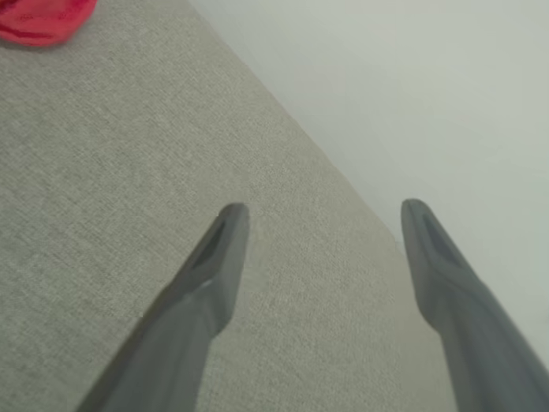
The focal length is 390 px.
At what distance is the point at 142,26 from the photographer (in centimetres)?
32.0

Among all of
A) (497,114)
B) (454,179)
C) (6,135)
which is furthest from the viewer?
(454,179)

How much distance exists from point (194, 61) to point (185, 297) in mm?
315

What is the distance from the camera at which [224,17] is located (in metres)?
0.594

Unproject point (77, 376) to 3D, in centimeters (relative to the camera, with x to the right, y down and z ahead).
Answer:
(-8.3, 7.3, 18.2)

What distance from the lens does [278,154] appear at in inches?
14.88

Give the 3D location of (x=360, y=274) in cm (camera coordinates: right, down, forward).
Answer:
(8.5, 6.8, 38.0)

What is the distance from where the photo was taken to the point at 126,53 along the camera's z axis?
0.947ft

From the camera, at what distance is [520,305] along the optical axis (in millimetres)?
764

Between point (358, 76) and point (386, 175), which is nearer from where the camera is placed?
point (358, 76)

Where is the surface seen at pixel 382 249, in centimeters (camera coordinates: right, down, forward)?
(13.1, 5.2, 45.5)

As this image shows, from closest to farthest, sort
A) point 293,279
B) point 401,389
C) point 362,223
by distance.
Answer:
point 293,279
point 401,389
point 362,223

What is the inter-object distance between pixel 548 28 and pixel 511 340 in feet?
1.992

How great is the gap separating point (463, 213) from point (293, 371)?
21.43 inches

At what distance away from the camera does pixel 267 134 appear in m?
0.384

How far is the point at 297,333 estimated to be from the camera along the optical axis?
28.0 cm

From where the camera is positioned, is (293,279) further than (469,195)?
No

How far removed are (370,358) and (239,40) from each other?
19.70 inches

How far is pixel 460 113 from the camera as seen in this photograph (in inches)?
22.63

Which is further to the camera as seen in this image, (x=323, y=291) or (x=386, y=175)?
(x=386, y=175)

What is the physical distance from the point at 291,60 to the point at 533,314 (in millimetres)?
739

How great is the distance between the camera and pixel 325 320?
1.010 ft

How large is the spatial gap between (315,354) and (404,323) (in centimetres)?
15.9
